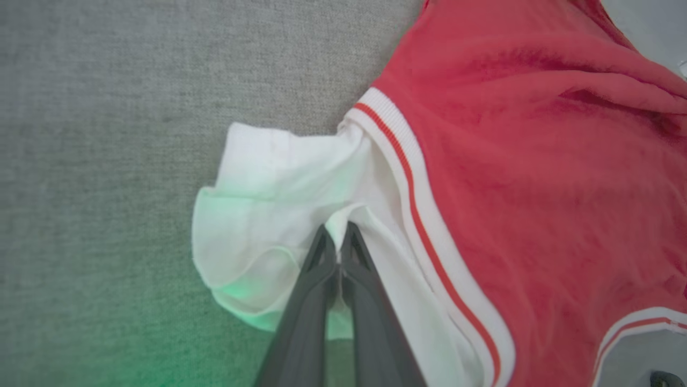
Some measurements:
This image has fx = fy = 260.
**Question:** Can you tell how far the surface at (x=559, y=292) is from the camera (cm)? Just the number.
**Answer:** 11.8

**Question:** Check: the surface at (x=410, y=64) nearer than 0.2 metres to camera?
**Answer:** yes

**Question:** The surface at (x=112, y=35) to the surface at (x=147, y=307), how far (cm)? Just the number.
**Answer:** 9.0

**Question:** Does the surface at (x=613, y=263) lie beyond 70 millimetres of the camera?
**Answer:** yes

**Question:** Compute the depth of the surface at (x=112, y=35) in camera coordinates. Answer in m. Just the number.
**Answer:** 0.085

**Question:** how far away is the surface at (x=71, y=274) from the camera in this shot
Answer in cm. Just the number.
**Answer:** 7.0

